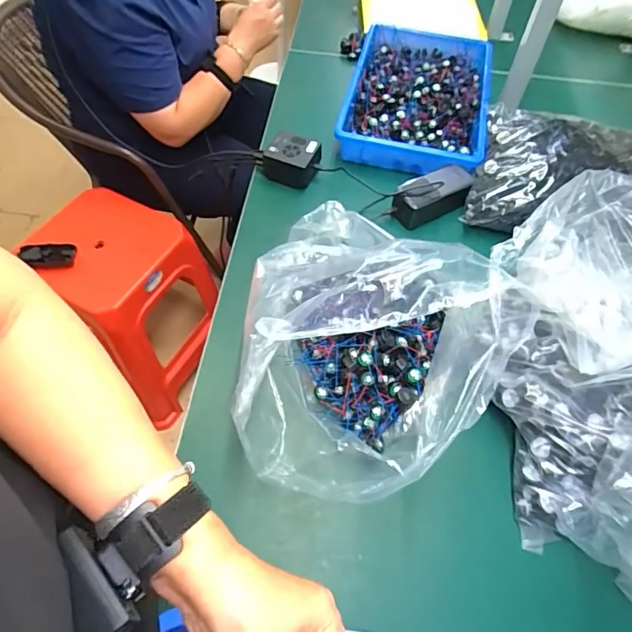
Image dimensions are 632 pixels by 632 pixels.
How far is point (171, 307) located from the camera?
1.59m

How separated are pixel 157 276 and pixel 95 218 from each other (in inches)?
8.44

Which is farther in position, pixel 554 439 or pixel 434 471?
pixel 434 471

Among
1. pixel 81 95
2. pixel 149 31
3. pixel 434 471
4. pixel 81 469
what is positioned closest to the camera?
pixel 81 469

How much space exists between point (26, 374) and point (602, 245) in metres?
0.58

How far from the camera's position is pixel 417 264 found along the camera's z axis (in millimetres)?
455

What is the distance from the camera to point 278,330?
457mm

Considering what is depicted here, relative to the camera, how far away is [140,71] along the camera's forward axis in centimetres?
91.7

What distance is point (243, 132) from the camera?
1.37 meters

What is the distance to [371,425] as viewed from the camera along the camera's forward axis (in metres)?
0.53

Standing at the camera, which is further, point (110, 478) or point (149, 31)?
point (149, 31)

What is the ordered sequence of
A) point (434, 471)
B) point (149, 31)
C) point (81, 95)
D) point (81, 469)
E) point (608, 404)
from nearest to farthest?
1. point (81, 469)
2. point (608, 404)
3. point (434, 471)
4. point (149, 31)
5. point (81, 95)

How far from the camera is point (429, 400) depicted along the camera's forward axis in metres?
0.55

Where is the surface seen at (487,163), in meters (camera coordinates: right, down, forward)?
(0.269, -0.239, 0.753)

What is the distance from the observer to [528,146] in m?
0.73

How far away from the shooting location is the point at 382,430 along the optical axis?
53.7 centimetres

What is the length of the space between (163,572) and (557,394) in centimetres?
42.6

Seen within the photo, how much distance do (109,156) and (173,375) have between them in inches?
20.13

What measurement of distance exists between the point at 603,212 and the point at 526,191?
6.35 inches

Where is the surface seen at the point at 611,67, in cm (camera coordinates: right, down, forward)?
(66.8, -56.2, 108.2)

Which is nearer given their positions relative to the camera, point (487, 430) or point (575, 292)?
point (575, 292)

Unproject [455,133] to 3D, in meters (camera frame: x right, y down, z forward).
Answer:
(0.244, -0.320, 0.843)

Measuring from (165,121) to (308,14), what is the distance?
0.48 m
